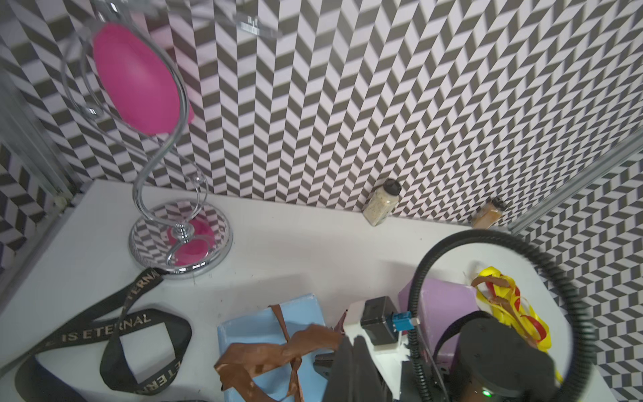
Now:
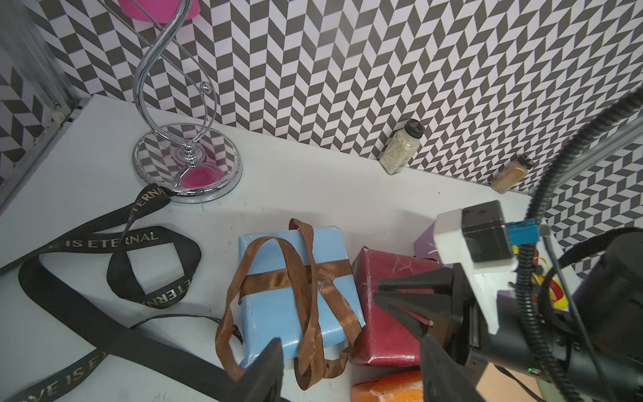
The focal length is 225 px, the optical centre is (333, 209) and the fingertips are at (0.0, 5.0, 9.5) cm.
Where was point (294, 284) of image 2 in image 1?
[274, 367]
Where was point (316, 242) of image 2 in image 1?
[290, 318]
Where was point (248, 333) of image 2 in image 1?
out of view
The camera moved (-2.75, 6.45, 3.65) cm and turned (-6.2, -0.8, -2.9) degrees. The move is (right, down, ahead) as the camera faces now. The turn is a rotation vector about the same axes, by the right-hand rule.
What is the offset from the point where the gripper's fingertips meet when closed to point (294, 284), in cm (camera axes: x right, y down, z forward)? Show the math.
Same point in image 1: (274, 367)
Lens distortion: small, but non-square pixels can throw off triangulation
Depth ≈ 26.5 cm
Right of the camera ≈ -4.6 cm
Down from the camera ≈ 8.3 cm
From the fingertips = (right, down, depth) − fingertips = (-4.6, 8.3, 26.5) − (0.0, 5.0, 9.5) = (-4.6, 3.3, 17.0) cm
Would closing now pinch that exact spot? no
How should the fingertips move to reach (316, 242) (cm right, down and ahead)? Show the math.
Same point in image 1: (290, 318)
Lens distortion: small, but non-square pixels can throw off triangulation
Depth ≈ 31.1 cm
Right of the camera ≈ -2.3 cm
Down from the camera ≈ 4.3 cm
From the fingertips = (right, down, depth) − fingertips = (-2.3, 4.3, 31.1) − (0.0, 5.0, 9.5) = (-2.3, -0.7, 21.6) cm
Would closing now pinch that exact spot? no
